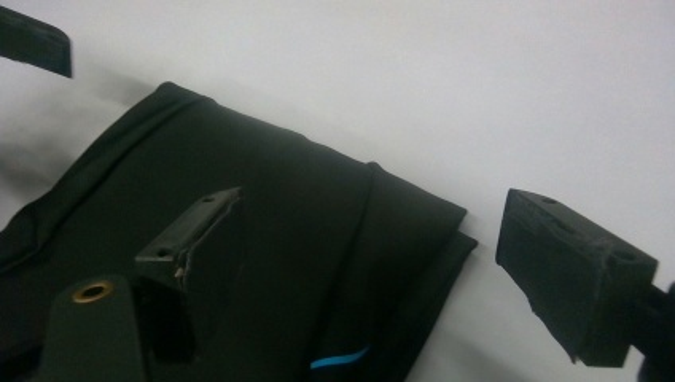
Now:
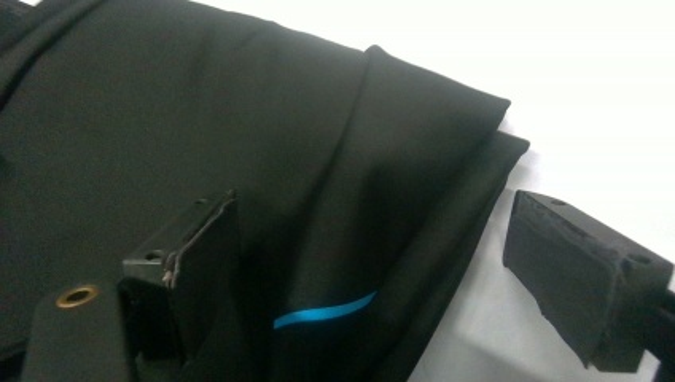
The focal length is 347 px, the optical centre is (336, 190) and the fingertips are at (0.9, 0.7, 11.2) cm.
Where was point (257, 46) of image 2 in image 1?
[293, 155]
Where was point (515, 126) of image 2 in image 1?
[467, 230]
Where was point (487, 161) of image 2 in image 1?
[453, 250]
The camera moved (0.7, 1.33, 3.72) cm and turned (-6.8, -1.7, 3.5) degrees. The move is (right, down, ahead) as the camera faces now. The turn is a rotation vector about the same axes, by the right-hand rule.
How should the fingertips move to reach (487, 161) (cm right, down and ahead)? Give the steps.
Same point in image 1: (453, 250)
Lens distortion: small
Without the rotation = (453, 250) rotated by (6.8, 1.7, -3.5) degrees = (465, 201)
Shift in y = 201 − 161 = 40 px
Pixels from centre = 201 − 190 = 11 px
Depth = (focal length × move down − pixels from centre × move ahead) ÷ shift = (347 × 1.33 − 11 × 3.72) ÷ 40 = (461.51 − 40.92) ÷ 40 = 420.59 ÷ 40 = 10.5 cm
Right of the camera = (x − centre x) × depth ÷ focal length = (487 − 336) × 10.5 ÷ 347 = 4.6 cm
Down from the camera = (y − centre y) × depth ÷ focal length = (161 − 190) × 10.5 ÷ 347 = -0.9 cm
From the fingertips = (right, down, depth) − fingertips = (4.6, -0.9, 10.5) − (0.9, 0.7, 11.2) = (3.7, -1.6, -0.7) cm
Would the fingertips close on that exact spot? maybe
